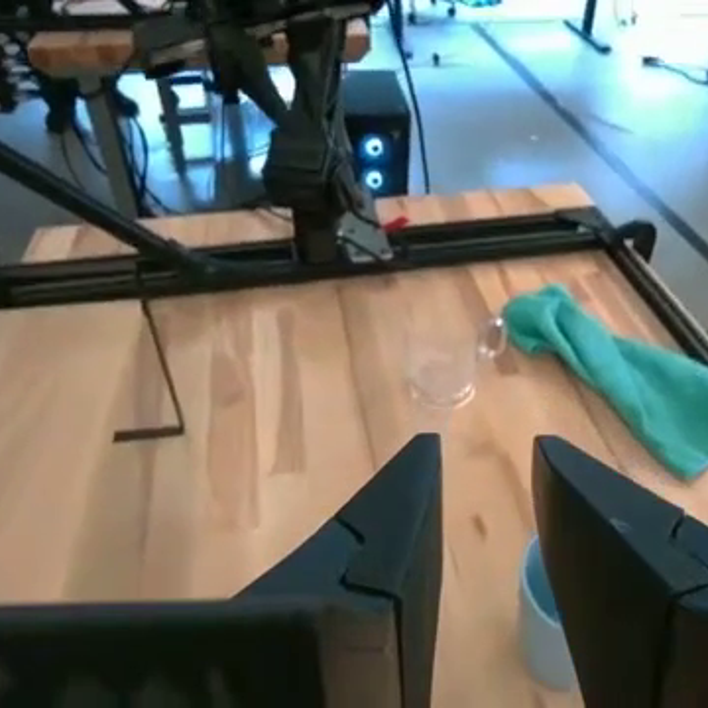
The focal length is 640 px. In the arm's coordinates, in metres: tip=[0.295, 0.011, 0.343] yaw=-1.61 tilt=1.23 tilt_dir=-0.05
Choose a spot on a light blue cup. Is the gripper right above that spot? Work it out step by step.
Light blue cup: pixel (543, 640)
Spot straight below the gripper: below the picture
Gap right in the picture ≈ 0.055 m
Gap up in the picture ≈ 0.106 m
Picture right, in the arm's axes = (cos(yaw), sin(yaw)) = (cos(-1.61), sin(-1.61)) = (-0.039, -0.999)
Picture up, in the arm's axes = (-sin(yaw), cos(yaw)) = (0.999, -0.039)
Move = gap right × picture right + gap up × picture up = 0.055 × (-0.039, -0.999) + 0.106 × (0.999, -0.039) = (0.104, -0.059) m
Target = tip + move = (0.295, 0.011) + (0.104, -0.059) = (0.399, -0.048) m
Length of the move = √(0.104² + (-0.059)²) = 0.120 m
Lined up (within 0.02 m)? 0.120 ≥ 0.02, so no
